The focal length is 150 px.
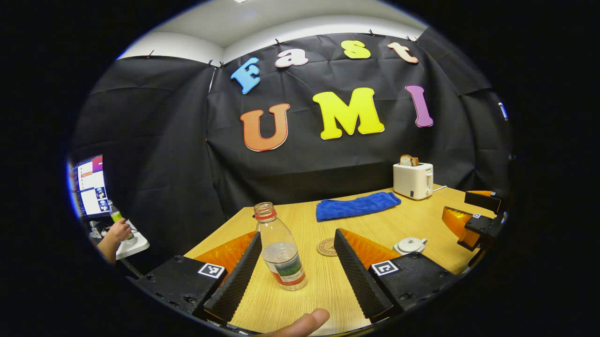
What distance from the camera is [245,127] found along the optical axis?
0.764 meters

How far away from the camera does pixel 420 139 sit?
0.600 metres

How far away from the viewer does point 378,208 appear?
1.592ft

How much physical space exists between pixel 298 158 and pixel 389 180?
0.502 meters

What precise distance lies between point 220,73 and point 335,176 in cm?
117.3

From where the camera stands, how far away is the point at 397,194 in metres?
0.603

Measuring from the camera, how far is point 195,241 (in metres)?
0.597

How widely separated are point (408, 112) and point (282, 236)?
0.875 m

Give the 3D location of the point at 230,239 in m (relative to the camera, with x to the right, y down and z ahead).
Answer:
(-0.231, 0.263, 0.409)

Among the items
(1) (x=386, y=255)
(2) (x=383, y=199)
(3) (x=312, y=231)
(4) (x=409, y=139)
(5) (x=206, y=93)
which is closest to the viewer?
(1) (x=386, y=255)

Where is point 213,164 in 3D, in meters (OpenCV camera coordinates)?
(-0.516, -0.039, 0.781)

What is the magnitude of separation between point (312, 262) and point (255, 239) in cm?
24.2

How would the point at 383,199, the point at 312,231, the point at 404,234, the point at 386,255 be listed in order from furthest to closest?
the point at 383,199
the point at 312,231
the point at 404,234
the point at 386,255

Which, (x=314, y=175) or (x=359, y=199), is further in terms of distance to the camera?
(x=314, y=175)

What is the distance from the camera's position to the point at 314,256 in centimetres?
30.7

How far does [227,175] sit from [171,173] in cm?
34.8

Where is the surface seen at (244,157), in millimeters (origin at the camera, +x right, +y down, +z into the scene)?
(-296, -76, 767)

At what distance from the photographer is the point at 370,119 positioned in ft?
2.132

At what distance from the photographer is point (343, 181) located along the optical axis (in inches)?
28.16

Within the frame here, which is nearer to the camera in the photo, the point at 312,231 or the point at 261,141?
the point at 312,231

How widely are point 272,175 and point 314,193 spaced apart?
0.240 meters

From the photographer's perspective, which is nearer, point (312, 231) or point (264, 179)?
point (312, 231)

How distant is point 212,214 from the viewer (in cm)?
73.3
